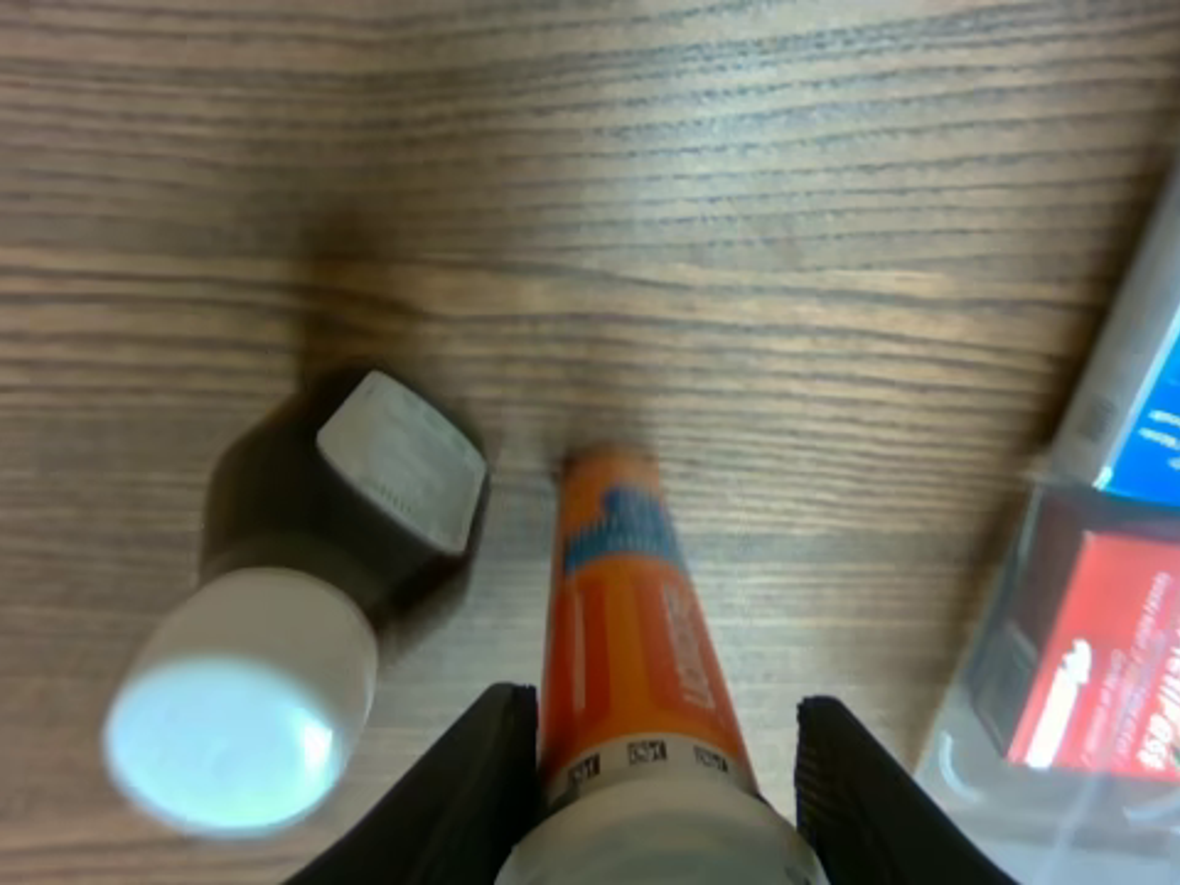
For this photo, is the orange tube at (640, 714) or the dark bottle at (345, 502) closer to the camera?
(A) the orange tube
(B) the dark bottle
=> (A)
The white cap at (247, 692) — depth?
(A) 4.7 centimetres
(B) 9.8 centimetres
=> (B)
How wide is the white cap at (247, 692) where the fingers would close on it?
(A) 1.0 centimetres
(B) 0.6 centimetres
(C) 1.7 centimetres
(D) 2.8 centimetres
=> (D)
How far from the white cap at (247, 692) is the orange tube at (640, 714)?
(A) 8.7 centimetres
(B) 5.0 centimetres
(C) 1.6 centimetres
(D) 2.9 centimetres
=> (B)
